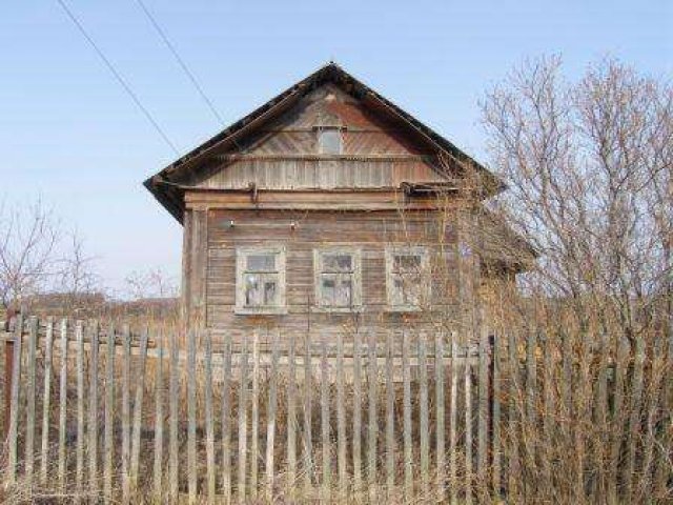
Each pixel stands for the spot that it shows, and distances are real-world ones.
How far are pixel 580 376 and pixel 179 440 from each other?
4.52 m

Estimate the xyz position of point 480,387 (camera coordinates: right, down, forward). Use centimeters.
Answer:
(121, 114, 528)

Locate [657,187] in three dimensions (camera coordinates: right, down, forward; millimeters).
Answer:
(3200, -644, 6230)

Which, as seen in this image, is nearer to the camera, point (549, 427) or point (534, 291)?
point (549, 427)

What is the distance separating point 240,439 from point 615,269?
3.94 metres

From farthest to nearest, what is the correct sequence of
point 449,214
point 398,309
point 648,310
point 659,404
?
point 398,309 → point 449,214 → point 648,310 → point 659,404

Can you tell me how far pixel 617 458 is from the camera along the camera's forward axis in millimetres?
4859

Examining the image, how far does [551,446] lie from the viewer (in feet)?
15.9

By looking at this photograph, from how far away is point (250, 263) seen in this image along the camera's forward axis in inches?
515

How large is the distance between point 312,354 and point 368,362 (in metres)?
0.51

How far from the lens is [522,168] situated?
24.5ft

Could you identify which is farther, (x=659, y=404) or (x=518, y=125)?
(x=518, y=125)

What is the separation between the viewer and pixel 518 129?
26.3ft

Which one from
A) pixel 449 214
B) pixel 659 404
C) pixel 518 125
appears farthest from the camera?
pixel 449 214

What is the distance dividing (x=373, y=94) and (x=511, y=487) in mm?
9809

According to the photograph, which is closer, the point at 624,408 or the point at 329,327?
the point at 624,408

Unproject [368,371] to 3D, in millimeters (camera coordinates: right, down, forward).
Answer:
(280, 1043, 5469)

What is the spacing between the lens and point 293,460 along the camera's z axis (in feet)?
17.0

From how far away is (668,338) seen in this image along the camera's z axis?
4918 millimetres

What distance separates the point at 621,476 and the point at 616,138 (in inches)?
149

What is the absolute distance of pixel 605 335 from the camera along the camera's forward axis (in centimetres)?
495

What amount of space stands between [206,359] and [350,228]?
8.14 m

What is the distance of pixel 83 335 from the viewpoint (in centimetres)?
537
